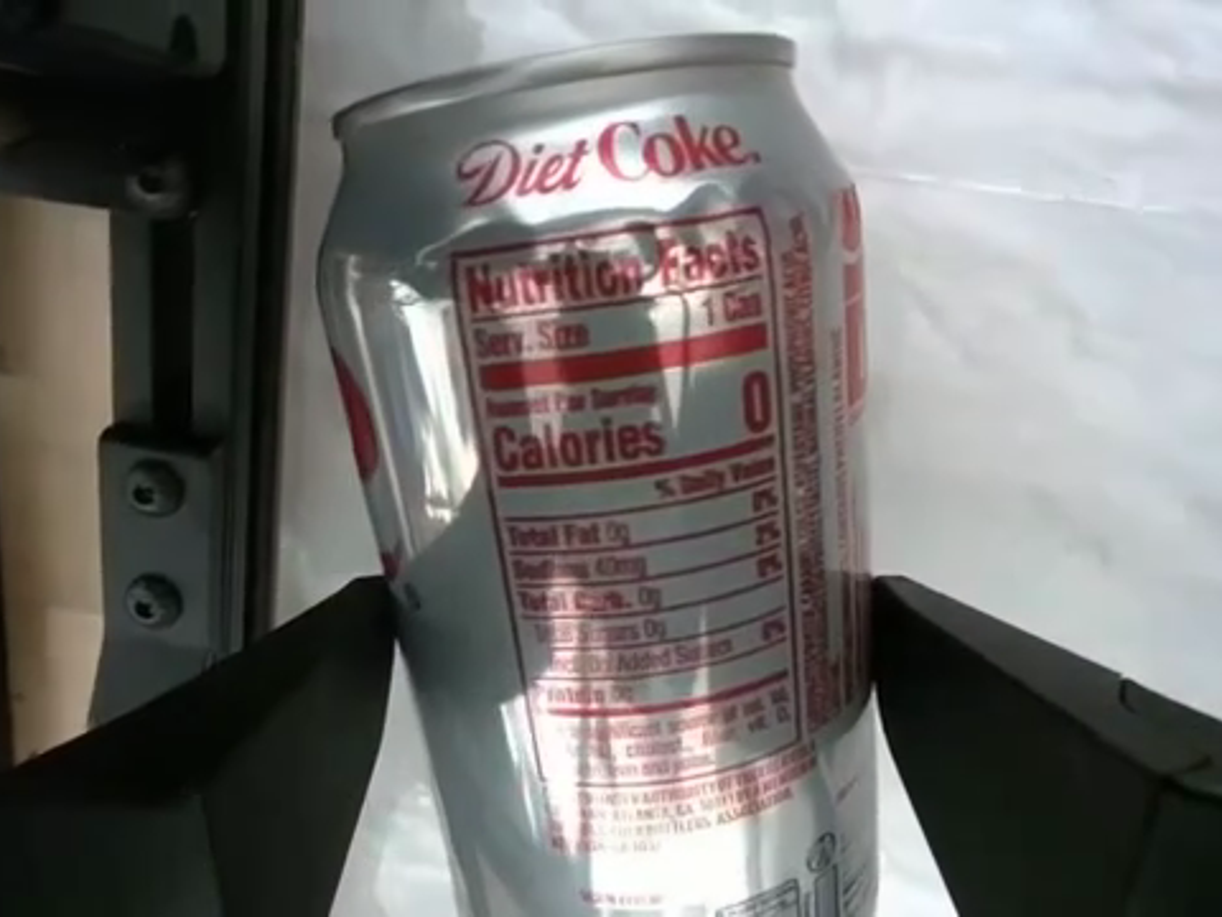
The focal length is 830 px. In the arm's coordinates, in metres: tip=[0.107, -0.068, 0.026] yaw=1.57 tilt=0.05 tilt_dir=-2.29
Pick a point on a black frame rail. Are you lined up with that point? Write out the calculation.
Black frame rail: pixel (189, 383)
Where the gripper would land: (615, 611)
Gap right in the picture: about -0.064 m
Gap up in the picture: about 0.026 m
Picture right, in the arm's axes = (cos(yaw), sin(yaw)) = (cos(1.57), sin(1.57)) = (0.001, 1.000)
Picture up, in the arm's axes = (-sin(yaw), cos(yaw)) = (-1.000, 0.001)
Move = gap right * picture right + gap up * picture up = -0.064 * (0.001, 1.000) + 0.026 * (-1.000, 0.001) = (-0.026, -0.064) m
Goal = tip + move = (0.107, -0.068) + (-0.026, -0.064) = (0.081, -0.132) m
Length of the move = sqrt((-0.026)^2 + (-0.064)^2) = 0.069 m
Lined up (within 0.02 m)? 0.069 >= 0.02, so no
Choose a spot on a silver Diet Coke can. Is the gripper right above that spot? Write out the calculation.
Silver Diet Coke can: pixel (609, 485)
Where the gripper would land: (615, 611)
Gap right in the picture: about -0.002 m
Gap up in the picture: about 0.026 m
Picture right, in the arm's axes = (cos(yaw), sin(yaw)) = (cos(1.57), sin(1.57)) = (0.001, 1.000)
Picture up, in the arm's axes = (-sin(yaw), cos(yaw)) = (-1.000, 0.001)
Move = gap right * picture right + gap up * picture up = -0.002 * (0.001, 1.000) + 0.026 * (-1.000, 0.001) = (-0.026, -0.002) m
Goal = tip + move = (0.107, -0.068) + (-0.026, -0.002) = (0.081, -0.070) m
Length of the move = sqrt((-0.026)^2 + (-0.002)^2) = 0.026 m
Lined up (within 0.02 m)? 0.026 >= 0.02, so no
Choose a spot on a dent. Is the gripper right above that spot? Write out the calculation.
Dent: pixel (385, 444)
Where the gripper would land: (615, 611)
Gap right in the picture: about -0.025 m
Gap up in the picture: about 0.028 m
Picture right, in the arm's axes = (cos(yaw), sin(yaw)) = (cos(1.57), sin(1.57)) = (0.001, 1.000)
Picture up, in the arm's axes = (-sin(yaw), cos(yaw)) = (-1.000, 0.001)
Move = gap right * picture right + gap up * picture up = -0.025 * (0.001, 1.000) + 0.028 * (-1.000, 0.001) = (-0.028, -0.025) m
Goal = tip + move = (0.107, -0.068) + (-0.028, -0.025) = (0.079, -0.093) m
Length of the move = sqrt((-0.028)^2 + (-0.025)^2) = 0.038 m
Lined up (within 0.02 m)? 0.038 >= 0.02, so no
